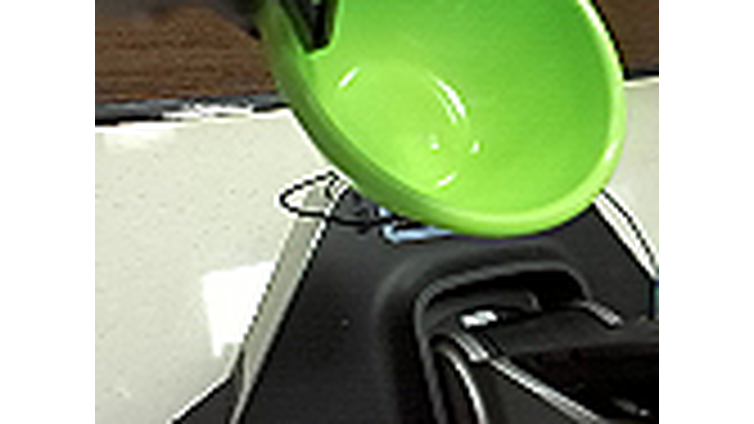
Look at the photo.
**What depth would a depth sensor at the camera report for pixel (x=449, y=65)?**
It's about 0.175 metres away.

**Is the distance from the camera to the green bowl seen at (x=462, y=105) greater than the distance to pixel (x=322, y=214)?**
no

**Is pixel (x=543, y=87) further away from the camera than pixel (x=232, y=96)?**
no

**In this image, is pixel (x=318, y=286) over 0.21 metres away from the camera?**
yes

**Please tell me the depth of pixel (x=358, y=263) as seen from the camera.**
About 0.396 metres from the camera.

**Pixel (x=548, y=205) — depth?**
Estimated at 0.151 metres.

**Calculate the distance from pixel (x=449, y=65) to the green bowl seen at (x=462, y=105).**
Looks like 0.018 metres.

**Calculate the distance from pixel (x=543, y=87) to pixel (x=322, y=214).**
It's about 0.270 metres.

